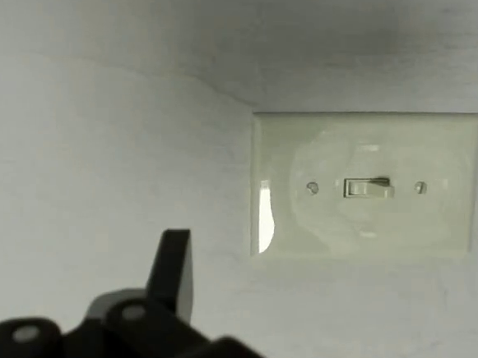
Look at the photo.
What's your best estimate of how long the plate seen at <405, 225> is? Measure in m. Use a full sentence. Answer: At full length, the plate seen at <405, 225> measures close to 0.123 m.
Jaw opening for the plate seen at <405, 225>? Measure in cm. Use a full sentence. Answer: The width of the plate seen at <405, 225> is 8.3 cm.
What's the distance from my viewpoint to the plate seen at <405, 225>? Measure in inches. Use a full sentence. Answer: From the viewpoint of this photo, the plate seen at <405, 225> is 13.1 in away.
